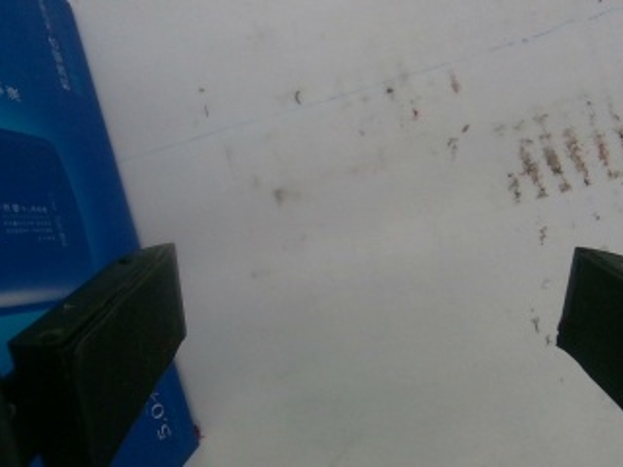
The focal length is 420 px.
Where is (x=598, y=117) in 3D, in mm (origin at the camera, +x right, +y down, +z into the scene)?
(140, -57, 199)

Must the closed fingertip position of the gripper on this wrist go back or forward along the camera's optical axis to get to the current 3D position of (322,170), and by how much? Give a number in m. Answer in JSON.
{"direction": "forward", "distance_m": 0.103}

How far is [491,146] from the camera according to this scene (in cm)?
20.6

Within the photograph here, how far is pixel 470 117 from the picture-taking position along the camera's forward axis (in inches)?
8.13

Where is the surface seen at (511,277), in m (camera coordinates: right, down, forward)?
(0.100, 0.022, 0.206)

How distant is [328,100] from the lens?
0.704 feet

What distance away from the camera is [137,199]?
0.228 meters

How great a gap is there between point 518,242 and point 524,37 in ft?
0.330

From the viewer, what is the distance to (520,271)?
206mm

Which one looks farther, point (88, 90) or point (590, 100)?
point (88, 90)

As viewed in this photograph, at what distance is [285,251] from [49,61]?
139 mm

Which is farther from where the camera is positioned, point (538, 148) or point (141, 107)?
point (141, 107)

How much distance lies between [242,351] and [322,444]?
6.4 centimetres

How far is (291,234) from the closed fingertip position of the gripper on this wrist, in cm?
10.9

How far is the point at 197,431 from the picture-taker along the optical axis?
0.751 feet

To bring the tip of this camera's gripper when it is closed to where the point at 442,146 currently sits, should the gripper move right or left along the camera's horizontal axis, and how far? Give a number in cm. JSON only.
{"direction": "right", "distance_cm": 5.2}

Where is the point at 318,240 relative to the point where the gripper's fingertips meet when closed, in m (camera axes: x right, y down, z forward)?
(-0.010, -0.004, 0.104)

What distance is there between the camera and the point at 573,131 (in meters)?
0.201

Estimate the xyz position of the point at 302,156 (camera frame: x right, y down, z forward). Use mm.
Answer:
(-4, -39, 217)

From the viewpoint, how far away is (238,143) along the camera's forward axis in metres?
0.221

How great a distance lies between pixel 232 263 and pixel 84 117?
101 mm

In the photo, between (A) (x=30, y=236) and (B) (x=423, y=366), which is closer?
(A) (x=30, y=236)

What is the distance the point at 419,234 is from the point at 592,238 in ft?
0.277

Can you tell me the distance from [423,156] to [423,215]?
29 millimetres

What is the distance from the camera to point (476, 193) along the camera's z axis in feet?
0.680
